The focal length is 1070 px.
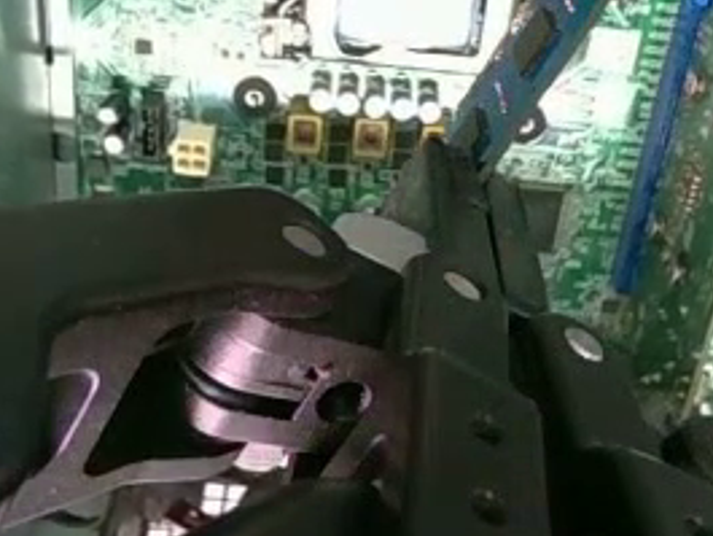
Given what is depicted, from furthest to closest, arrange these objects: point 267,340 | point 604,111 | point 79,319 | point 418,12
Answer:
point 604,111, point 418,12, point 267,340, point 79,319

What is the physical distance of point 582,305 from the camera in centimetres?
32.9

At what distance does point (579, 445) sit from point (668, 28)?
0.669ft

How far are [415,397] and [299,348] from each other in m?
0.019

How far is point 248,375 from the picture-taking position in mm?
113

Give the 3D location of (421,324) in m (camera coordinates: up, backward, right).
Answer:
(-0.006, -0.113, 0.007)

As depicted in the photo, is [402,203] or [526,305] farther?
[402,203]

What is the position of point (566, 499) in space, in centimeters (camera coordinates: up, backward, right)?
(-2.3, -10.5, 2.1)

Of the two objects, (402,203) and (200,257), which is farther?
(402,203)

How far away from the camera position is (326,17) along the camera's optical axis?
27.8 centimetres

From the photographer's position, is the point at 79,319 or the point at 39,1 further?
the point at 39,1

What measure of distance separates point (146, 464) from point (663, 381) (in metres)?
0.191

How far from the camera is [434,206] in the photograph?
146mm

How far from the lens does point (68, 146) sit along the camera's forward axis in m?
0.317

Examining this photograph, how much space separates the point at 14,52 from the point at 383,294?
0.181 meters

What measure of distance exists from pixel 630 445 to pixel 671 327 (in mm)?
172

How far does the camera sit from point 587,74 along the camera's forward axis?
0.952 feet

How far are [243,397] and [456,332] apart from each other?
2.4 centimetres

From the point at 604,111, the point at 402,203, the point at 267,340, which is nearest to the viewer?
the point at 267,340

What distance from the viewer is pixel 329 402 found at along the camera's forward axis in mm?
117

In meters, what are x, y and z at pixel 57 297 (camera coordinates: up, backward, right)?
(-0.002, -0.088, -0.024)

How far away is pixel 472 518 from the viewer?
0.274 feet

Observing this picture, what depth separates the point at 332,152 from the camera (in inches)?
11.93
